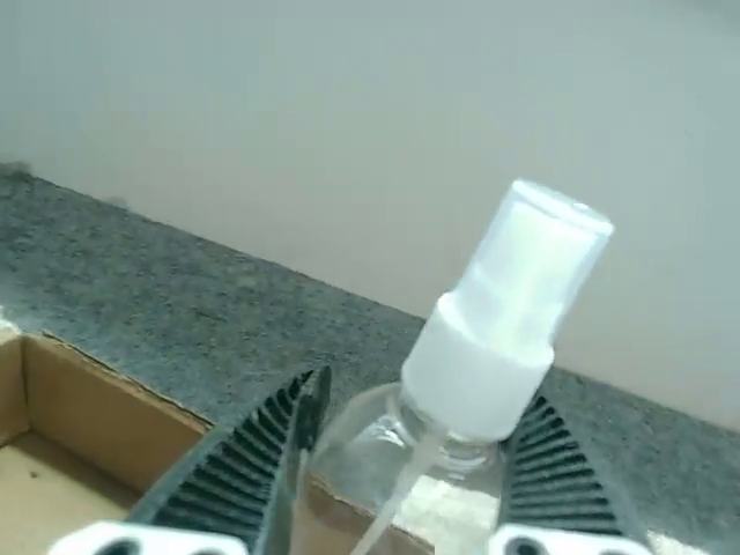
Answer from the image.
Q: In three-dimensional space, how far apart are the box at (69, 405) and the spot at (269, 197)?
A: 6.7 inches
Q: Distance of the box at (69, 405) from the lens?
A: 6.5 inches
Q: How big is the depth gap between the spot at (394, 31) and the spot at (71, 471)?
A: 3.6 inches
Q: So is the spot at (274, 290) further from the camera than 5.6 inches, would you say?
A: yes
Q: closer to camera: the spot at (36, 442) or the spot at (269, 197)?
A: the spot at (36, 442)
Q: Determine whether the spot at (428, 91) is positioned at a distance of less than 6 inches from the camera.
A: no
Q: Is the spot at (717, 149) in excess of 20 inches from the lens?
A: no
